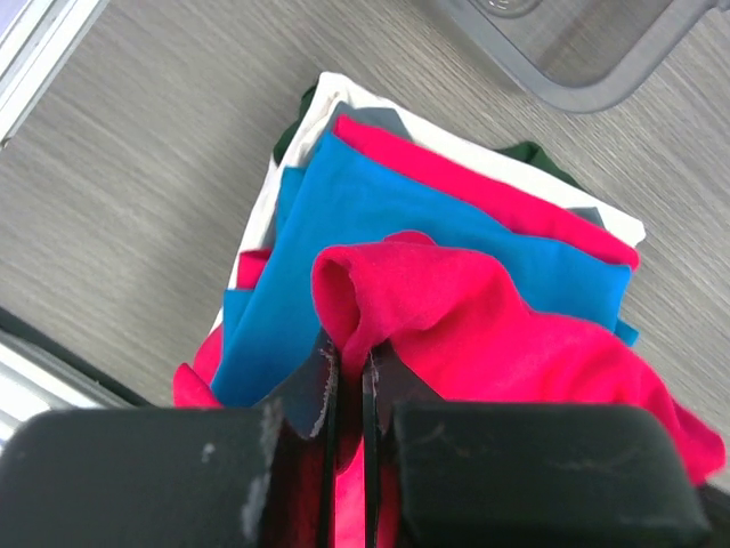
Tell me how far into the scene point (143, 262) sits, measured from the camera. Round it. about 30 centimeters
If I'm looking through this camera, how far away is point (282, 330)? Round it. about 23 centimeters
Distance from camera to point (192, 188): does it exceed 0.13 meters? yes
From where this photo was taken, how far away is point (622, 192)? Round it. about 33 centimeters
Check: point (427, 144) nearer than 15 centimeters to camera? no
